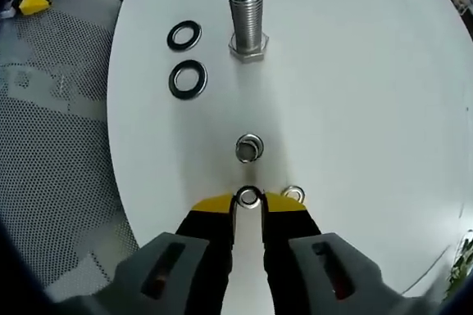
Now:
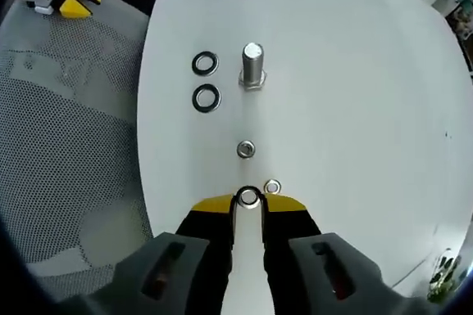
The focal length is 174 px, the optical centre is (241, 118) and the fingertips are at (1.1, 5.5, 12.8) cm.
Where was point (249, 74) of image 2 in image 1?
[244, 36]
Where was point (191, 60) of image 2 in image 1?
[167, 33]
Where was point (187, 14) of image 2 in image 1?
out of view
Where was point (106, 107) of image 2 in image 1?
[76, 108]
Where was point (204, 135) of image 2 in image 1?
[189, 127]
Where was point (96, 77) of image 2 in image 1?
[65, 75]
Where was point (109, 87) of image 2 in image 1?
[80, 85]
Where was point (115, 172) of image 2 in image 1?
[99, 180]
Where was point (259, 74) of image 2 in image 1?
[258, 35]
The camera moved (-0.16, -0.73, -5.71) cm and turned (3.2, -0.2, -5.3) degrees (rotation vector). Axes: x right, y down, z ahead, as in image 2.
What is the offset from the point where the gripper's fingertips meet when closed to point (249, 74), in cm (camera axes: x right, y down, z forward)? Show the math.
Match in image 1: (244, 36)
Lens distortion: too large to triangulate
Depth by eye ≈ 17.3 cm
Right of the camera = (x - centre x) · depth / focal length = (249 - 241) · 17.3 / 174 = 0.8 cm
Down from the camera = (y - centre y) · depth / focal length = (74 - 118) · 17.3 / 174 = -4.4 cm
From the fingertips = (right, down, depth) - fingertips = (0.8, -4.4, 17.3) - (1.1, 5.5, 12.8) = (-0.3, -9.9, 4.5) cm
Is that point where the fingertips would close? no
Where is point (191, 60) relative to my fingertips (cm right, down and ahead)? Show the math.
Match in image 1: (167, 33)
Lens distortion: too large to triangulate
Depth by eye ≈ 21.6 cm
Right of the camera ≈ -6.6 cm
Down from the camera ≈ -7.8 cm
From the fingertips = (right, down, depth) - fingertips = (-6.6, -7.8, 21.6) - (1.1, 5.5, 12.8) = (-7.7, -13.3, 8.8) cm
Is that point where the fingertips would close? no
